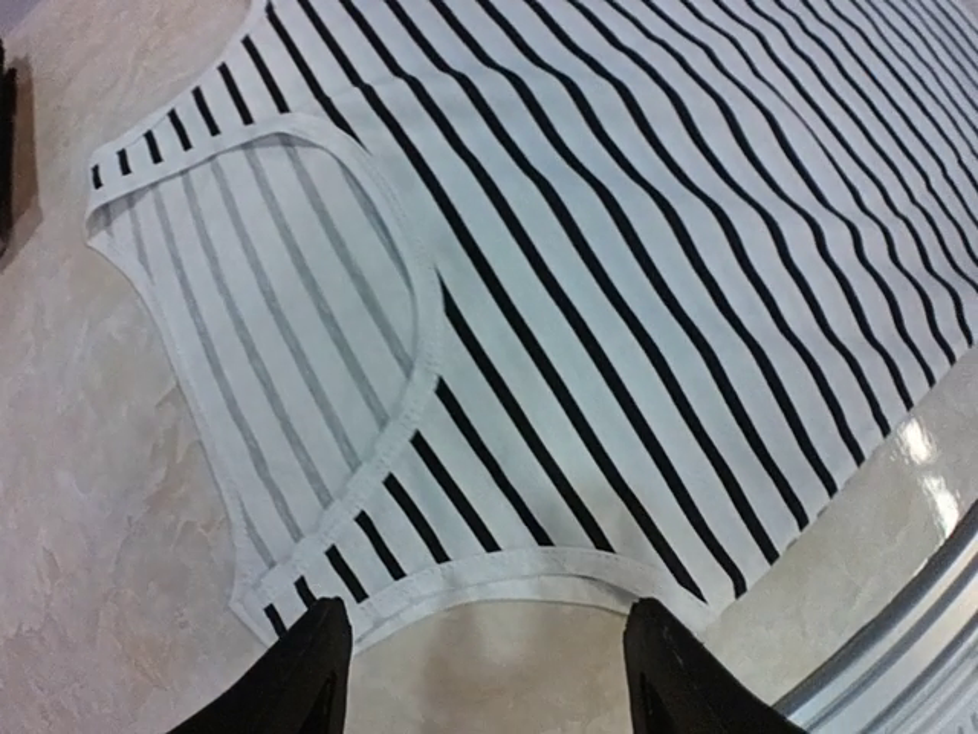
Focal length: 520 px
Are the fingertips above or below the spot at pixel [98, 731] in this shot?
Above

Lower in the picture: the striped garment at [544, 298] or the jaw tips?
The jaw tips

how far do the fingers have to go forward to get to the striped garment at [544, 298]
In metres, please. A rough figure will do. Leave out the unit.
0.12

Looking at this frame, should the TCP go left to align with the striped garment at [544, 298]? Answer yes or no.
No

